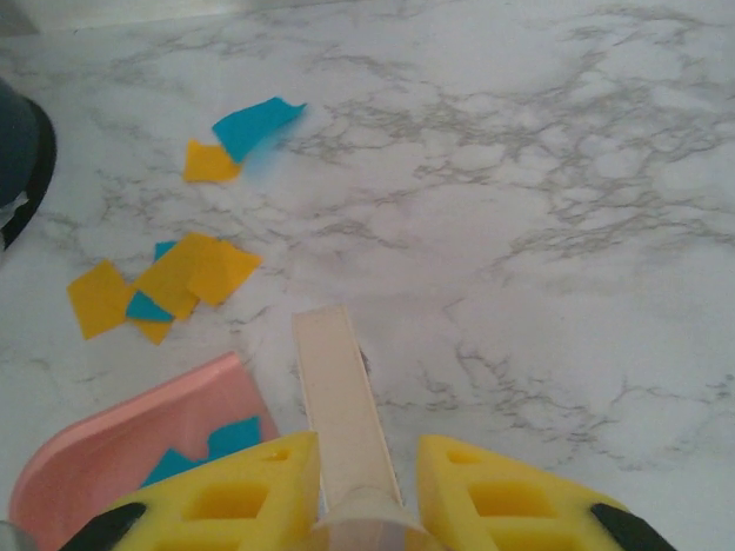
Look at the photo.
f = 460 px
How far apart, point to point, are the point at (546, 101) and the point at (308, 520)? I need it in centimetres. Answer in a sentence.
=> The Euclidean distance from the point at (546, 101) to the point at (308, 520) measures 34.9 cm.
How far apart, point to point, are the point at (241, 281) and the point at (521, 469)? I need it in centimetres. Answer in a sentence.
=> The Euclidean distance from the point at (241, 281) to the point at (521, 469) measures 27.1 cm.
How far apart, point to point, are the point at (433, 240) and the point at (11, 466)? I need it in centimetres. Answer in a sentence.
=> The Euclidean distance from the point at (433, 240) to the point at (11, 466) measures 30.6 cm.
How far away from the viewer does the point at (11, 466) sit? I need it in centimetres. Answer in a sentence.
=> Along the camera's viewing axis, the point at (11, 466) is 28.8 cm out.
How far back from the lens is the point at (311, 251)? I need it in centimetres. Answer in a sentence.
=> Along the camera's viewing axis, the point at (311, 251) is 32.2 cm out.
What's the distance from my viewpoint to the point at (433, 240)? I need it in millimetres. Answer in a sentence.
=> In this image, the depth of the point at (433, 240) is roughly 312 mm.
